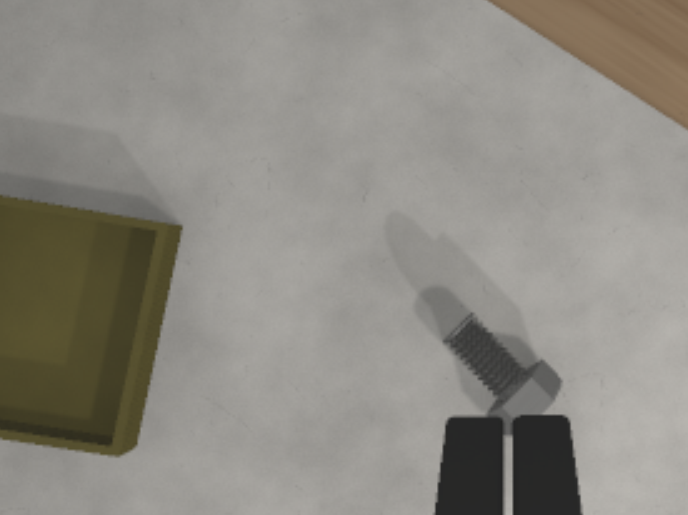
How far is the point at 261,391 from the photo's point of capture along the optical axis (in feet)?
1.35

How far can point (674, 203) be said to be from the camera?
0.38 metres

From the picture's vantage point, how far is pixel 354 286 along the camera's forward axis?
406 mm

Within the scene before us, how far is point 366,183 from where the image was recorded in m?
0.41

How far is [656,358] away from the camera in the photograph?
38.4 centimetres

